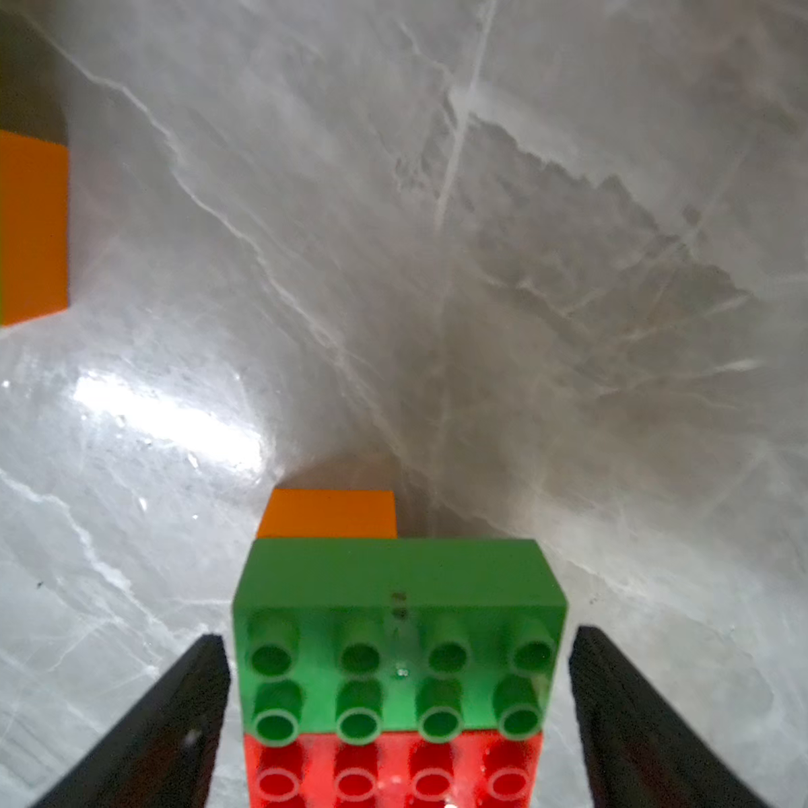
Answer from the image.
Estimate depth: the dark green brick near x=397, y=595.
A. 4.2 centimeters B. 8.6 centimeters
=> B.
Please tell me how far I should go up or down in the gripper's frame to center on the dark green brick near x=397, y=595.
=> Up by 1.9 centimeters.
